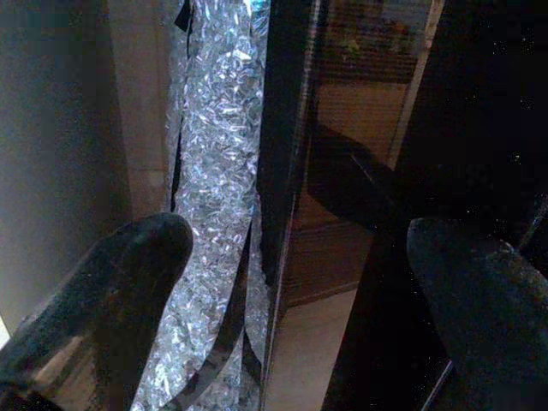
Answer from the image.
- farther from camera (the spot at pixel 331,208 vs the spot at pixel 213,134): spot at pixel 213,134
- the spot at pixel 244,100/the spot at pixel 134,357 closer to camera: spot at pixel 134,357
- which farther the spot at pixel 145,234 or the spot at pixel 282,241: spot at pixel 282,241
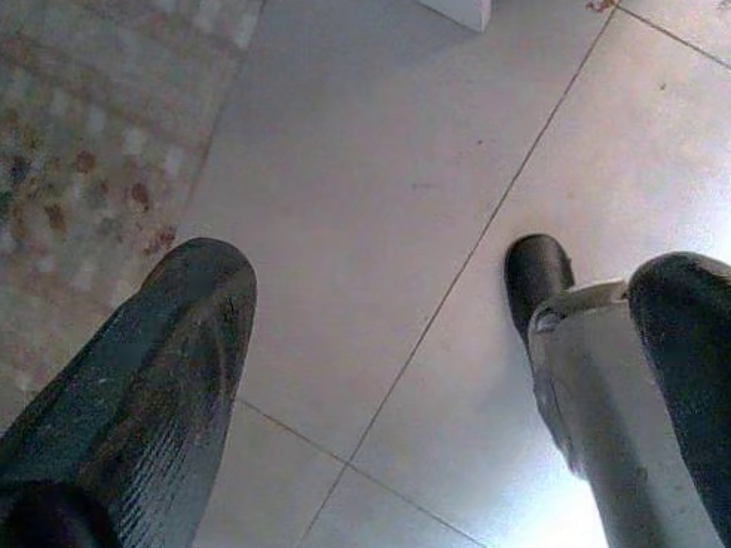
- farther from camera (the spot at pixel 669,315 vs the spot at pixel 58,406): spot at pixel 669,315
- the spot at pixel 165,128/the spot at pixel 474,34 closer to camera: spot at pixel 474,34
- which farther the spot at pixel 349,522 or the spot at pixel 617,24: spot at pixel 349,522
